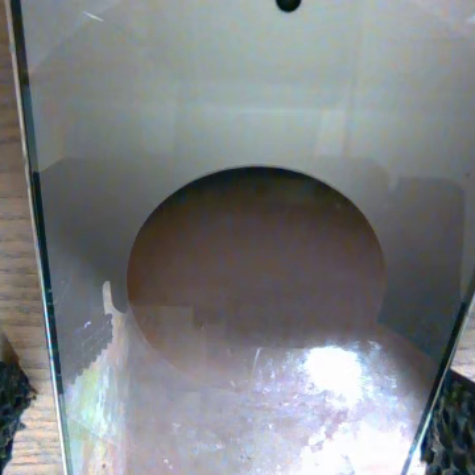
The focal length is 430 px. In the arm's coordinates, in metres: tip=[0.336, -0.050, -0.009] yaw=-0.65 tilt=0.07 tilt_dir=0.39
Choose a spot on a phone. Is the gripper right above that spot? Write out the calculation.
Phone: pixel (276, 143)
Spot straight below the gripper: (217, 379)
Offset right in the image ≈ 0.010 m
Offset up in the image ≈ 0.054 m
Image right, in the arm's axes = (cos(yaw), sin(yaw)) = (cos(-0.65), sin(-0.65)) = (0.796, -0.605)
Image up, in the arm's axes = (-sin(yaw), cos(yaw)) = (0.605, 0.796)
Move = offset right × image right + offset up × image up = 0.010 × (0.796, -0.605) + 0.054 × (0.605, 0.796) = (0.041, 0.037) m
New position = tip + move = (0.336, -0.050) + (0.041, 0.037) = (0.377, -0.013) m
Length of the move = √(0.041² + 0.037²) = 0.055 m
Lined up (within 0.02 m)? 0.055 ≥ 0.02, so no
